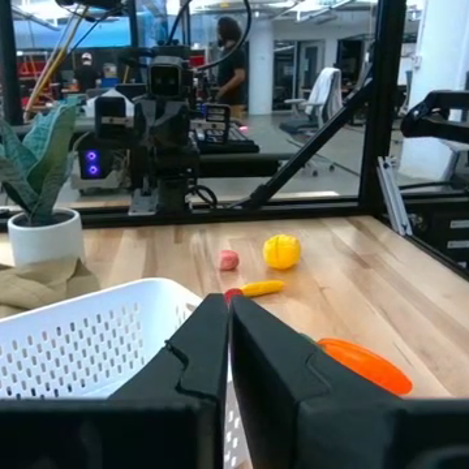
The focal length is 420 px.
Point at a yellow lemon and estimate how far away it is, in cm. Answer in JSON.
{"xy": [282, 246], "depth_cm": 53.4}
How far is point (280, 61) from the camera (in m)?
3.951
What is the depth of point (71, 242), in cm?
54.9
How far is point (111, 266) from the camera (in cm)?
58.0
